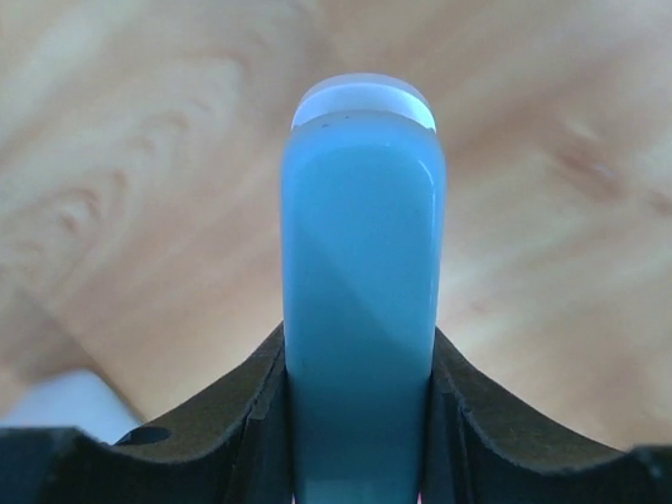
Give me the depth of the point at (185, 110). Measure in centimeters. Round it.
20 centimeters
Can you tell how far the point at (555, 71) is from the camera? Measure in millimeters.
167 millimeters
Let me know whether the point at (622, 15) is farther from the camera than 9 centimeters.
Yep
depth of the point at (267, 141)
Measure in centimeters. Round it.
20 centimeters
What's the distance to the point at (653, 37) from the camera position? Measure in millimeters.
157 millimeters
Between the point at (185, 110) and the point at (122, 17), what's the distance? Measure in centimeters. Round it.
3 centimeters
